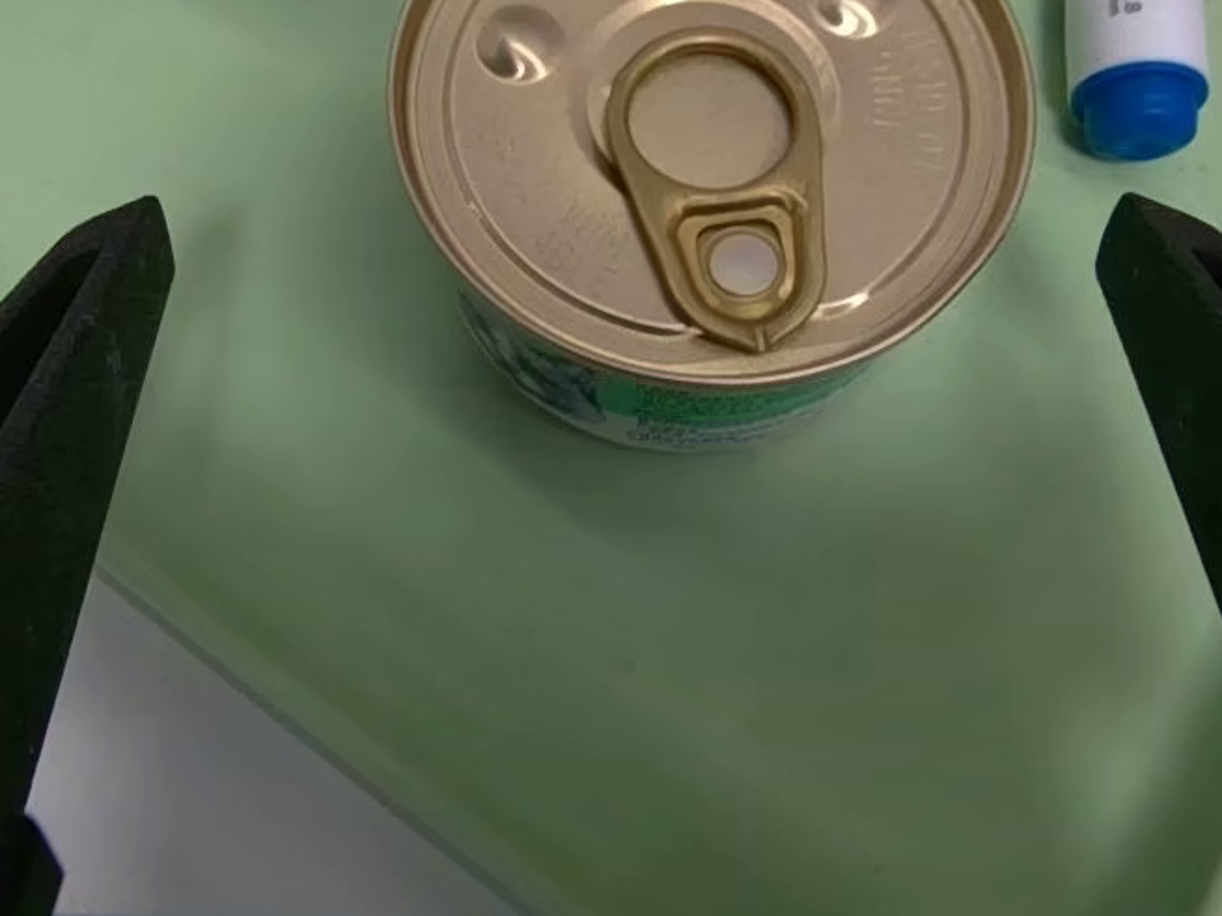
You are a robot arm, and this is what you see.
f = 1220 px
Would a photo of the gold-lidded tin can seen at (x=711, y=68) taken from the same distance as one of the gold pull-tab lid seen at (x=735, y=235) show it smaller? no
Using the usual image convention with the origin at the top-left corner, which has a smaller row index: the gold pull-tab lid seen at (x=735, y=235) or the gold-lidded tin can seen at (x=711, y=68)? the gold-lidded tin can
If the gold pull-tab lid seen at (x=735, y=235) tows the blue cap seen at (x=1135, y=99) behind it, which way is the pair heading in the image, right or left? left
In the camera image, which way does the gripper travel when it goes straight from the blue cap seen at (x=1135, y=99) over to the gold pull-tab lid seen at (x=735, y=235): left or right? left
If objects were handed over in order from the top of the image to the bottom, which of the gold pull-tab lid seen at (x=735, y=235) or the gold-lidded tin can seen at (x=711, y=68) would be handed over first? the gold-lidded tin can
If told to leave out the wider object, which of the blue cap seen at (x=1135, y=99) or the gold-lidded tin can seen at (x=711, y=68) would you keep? the blue cap
